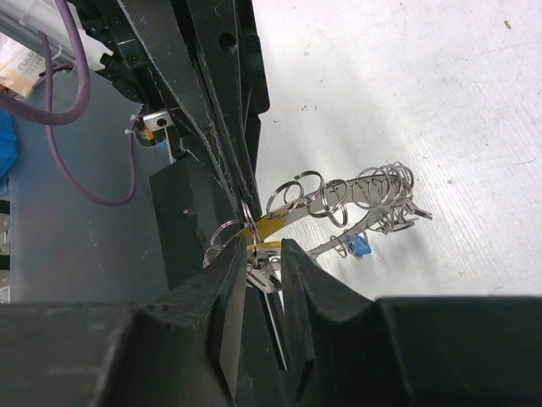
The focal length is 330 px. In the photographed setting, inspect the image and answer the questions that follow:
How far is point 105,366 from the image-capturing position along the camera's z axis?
29 millimetres

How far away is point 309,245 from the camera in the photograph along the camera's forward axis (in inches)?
15.59

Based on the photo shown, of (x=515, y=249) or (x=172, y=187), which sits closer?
(x=515, y=249)

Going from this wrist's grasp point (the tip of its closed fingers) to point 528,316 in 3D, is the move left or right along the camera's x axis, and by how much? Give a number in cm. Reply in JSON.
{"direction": "right", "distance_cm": 2.8}

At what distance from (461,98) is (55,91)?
754 mm

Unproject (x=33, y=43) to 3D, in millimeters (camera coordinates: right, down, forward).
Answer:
(-457, -307, 639)

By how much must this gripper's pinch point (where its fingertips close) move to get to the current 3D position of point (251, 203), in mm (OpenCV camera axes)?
(-5, -18, 8)

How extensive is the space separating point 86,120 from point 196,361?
0.697 m

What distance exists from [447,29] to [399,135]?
0.138 m

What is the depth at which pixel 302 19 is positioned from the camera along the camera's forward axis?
0.475 m

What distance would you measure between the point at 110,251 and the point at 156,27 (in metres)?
0.466

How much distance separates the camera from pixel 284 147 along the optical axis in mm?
441

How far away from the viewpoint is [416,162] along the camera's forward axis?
366 mm

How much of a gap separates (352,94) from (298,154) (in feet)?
0.329

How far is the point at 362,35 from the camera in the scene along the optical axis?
42.9 centimetres

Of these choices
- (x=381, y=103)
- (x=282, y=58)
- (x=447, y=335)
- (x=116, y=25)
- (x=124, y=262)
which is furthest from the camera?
(x=124, y=262)

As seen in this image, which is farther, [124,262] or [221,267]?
[124,262]

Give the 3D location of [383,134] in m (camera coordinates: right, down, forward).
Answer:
(0.133, -0.079, 0.388)

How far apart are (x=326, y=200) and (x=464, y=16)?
353mm

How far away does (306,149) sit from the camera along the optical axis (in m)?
0.426

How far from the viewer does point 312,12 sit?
471mm

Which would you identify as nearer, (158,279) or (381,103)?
(381,103)

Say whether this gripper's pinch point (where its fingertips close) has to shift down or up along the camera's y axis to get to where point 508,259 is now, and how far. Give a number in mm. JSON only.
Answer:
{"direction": "down", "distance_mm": 35}

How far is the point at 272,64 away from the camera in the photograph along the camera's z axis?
0.480 metres

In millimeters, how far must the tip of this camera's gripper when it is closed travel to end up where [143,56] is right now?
111

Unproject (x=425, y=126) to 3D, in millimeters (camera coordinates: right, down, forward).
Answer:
(174, -84, 370)

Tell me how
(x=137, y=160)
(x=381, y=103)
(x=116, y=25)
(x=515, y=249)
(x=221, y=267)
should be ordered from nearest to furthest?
(x=221, y=267)
(x=116, y=25)
(x=515, y=249)
(x=381, y=103)
(x=137, y=160)
